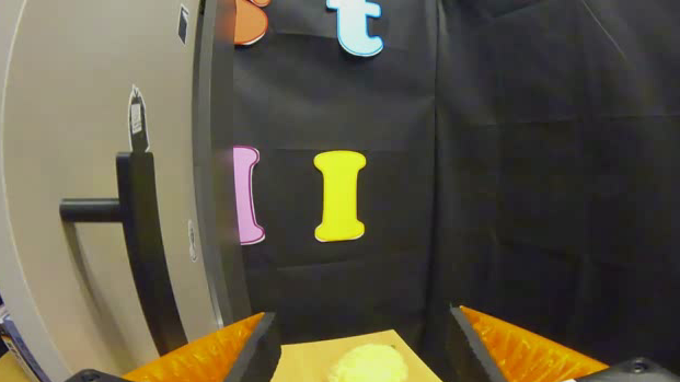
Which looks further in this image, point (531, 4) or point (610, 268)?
point (531, 4)

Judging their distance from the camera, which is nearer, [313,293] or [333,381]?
[333,381]

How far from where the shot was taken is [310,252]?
897 mm

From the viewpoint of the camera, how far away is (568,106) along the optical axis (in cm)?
56.2

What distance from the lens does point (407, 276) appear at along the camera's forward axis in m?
0.974

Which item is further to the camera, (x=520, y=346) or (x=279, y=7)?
(x=279, y=7)

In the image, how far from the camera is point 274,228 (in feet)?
2.833

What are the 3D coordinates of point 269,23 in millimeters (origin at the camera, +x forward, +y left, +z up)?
(771, 182, 469)

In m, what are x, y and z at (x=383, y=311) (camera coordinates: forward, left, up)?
(0.973, -0.124, -0.405)

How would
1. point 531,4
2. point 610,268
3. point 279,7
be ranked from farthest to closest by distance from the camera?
1. point 279,7
2. point 531,4
3. point 610,268

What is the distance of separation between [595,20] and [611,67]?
0.382 feet

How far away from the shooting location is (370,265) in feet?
3.093

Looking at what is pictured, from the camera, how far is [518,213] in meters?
0.696

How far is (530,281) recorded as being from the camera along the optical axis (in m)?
0.661

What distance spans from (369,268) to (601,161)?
2.156ft

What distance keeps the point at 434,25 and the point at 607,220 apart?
76.9 cm

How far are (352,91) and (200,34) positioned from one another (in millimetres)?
581

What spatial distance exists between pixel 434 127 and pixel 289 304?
68.1 cm

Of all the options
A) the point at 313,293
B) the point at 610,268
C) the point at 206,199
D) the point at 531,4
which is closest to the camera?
the point at 206,199

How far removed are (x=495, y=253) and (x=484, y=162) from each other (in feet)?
0.817

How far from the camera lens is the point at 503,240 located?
2.426ft

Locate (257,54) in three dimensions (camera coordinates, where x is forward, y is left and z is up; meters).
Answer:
(0.778, 0.206, 0.373)

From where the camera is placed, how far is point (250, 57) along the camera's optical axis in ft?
2.539
